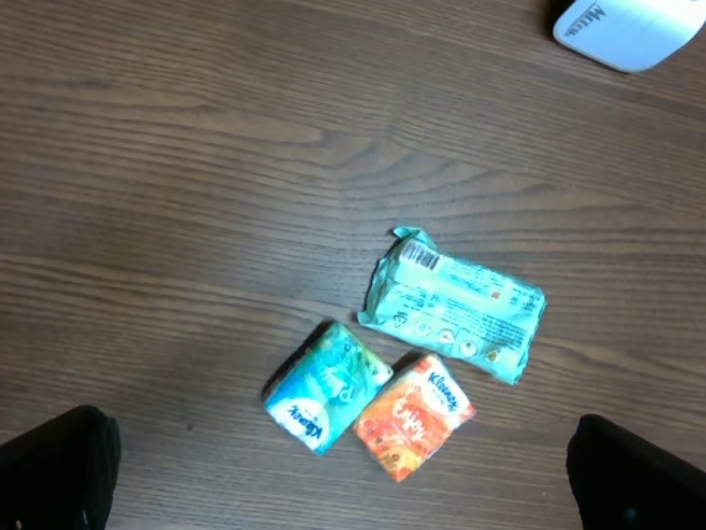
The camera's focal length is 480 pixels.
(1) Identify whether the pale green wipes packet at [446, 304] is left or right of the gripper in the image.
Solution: That's right.
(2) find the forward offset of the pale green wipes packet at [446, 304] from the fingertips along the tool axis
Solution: Something like 21.4 cm.
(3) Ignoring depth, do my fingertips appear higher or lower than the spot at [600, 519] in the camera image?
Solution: In the camera image, the fingertips appear higher than the spot at [600, 519].
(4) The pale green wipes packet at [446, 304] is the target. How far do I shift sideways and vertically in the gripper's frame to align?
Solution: It's 7.4 cm right and 9.6 cm down in the gripper's frame.
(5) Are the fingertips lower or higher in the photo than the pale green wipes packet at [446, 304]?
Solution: The fingertips are lower in the photo.
